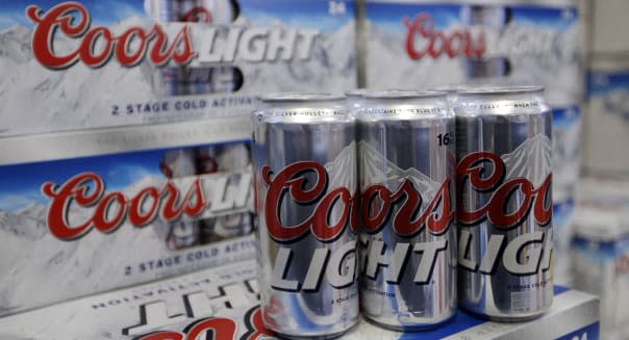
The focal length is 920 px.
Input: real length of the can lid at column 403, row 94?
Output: 55 millimetres
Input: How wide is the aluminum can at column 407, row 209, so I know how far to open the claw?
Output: 60 millimetres
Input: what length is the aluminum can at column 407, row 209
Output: 157 millimetres
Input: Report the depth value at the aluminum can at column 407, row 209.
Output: 598 millimetres
